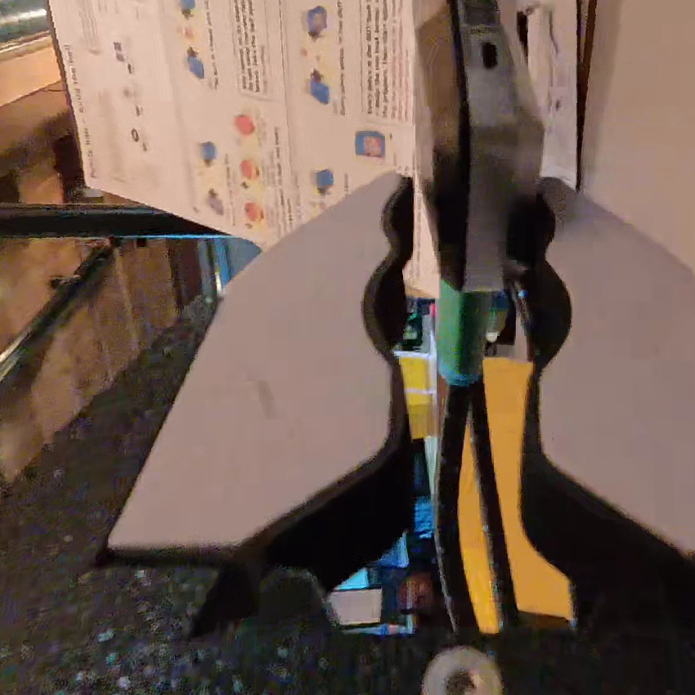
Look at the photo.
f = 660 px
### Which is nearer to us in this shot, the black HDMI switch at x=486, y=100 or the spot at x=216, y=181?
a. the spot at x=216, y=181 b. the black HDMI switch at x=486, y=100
b

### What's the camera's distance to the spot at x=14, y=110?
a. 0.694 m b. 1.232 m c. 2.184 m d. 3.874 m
d

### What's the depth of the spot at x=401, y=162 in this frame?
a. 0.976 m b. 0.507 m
b

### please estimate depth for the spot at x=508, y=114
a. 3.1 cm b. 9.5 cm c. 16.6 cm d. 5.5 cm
b

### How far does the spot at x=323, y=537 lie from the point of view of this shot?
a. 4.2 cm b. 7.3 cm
b

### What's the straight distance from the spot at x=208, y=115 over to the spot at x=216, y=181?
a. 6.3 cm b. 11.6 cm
a

